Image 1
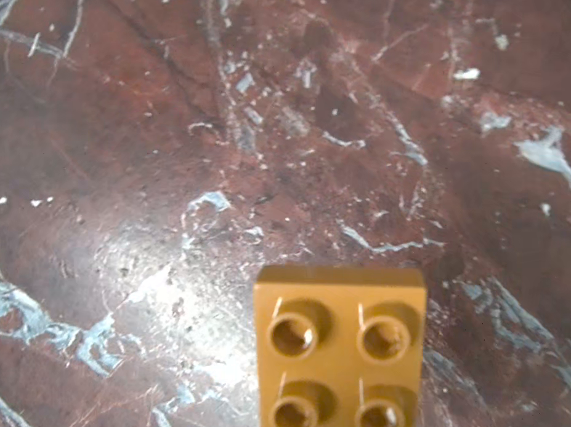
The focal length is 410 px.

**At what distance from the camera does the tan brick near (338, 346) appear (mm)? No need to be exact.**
76

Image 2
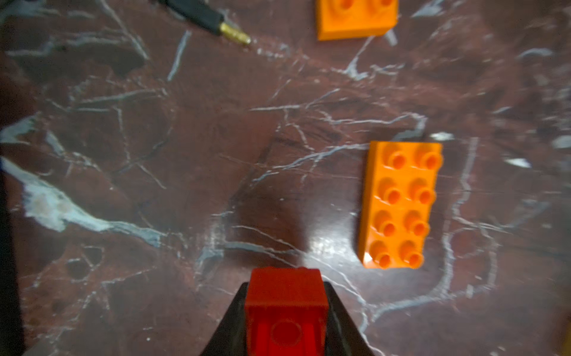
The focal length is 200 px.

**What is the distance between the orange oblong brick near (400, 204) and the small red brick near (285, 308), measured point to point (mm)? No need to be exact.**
72

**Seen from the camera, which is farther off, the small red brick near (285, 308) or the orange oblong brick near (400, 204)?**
orange oblong brick

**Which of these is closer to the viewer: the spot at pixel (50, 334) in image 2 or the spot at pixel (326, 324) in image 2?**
spot at pixel (326, 324) in image 2

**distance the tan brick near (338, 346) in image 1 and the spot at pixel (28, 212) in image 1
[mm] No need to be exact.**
161

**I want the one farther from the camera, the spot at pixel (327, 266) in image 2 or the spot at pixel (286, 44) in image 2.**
spot at pixel (327, 266) in image 2

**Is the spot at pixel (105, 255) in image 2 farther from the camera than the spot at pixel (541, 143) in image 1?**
no

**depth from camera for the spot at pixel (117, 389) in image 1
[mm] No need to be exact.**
176

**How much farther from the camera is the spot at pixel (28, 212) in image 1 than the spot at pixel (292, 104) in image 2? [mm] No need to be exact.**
89

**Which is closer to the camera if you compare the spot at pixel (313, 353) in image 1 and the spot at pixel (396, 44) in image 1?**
spot at pixel (313, 353) in image 1

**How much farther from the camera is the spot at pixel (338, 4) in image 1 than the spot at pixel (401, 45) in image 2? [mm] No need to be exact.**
60

